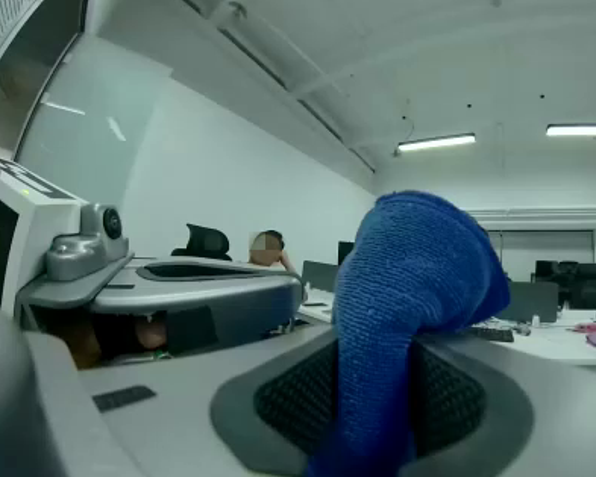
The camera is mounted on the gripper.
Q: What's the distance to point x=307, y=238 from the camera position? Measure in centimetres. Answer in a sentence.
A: The estimated depth of point x=307, y=238 from the camera is 337.8 centimetres.
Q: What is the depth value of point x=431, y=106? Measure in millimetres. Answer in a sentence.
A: Point x=431, y=106 sits 2610 millimetres from the camera.
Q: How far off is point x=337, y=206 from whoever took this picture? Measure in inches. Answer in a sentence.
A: Relative to the camera, point x=337, y=206 sits at a depth of 151.7 inches.
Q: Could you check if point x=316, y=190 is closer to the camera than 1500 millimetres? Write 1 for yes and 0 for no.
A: 0
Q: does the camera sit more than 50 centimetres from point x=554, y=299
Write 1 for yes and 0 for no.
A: 1
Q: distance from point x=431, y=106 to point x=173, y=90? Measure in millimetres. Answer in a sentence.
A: The Euclidean distance from point x=431, y=106 to point x=173, y=90 measures 3320 millimetres.
